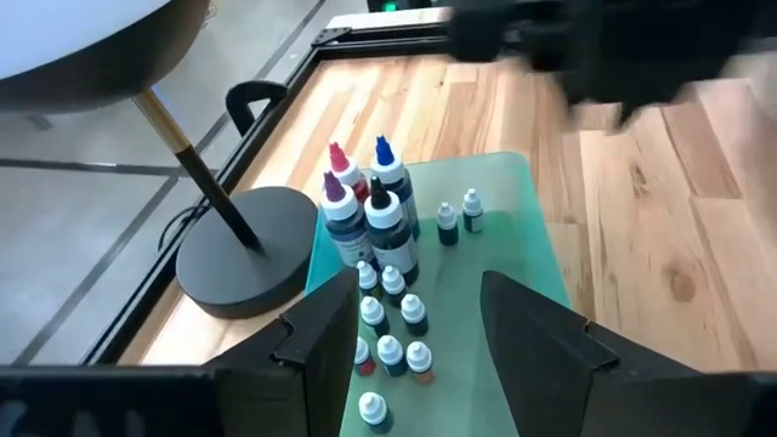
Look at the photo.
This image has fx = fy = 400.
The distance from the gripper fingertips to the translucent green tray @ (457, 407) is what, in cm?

The straight-line distance between the gripper tips and the translucent green tray @ (457, 407) is 21.2 centimetres.

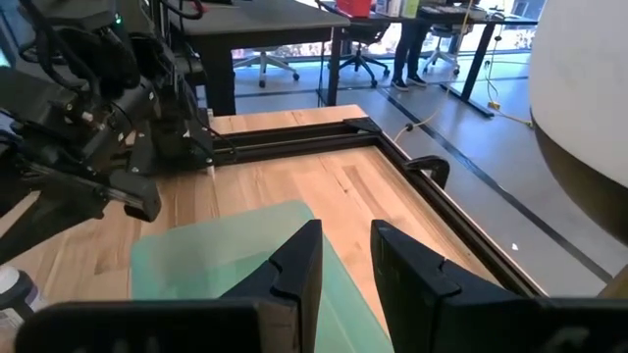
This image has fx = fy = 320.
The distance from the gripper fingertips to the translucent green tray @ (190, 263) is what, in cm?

The straight-line distance between the gripper tips and the translucent green tray @ (190, 263) is 32.3 centimetres.

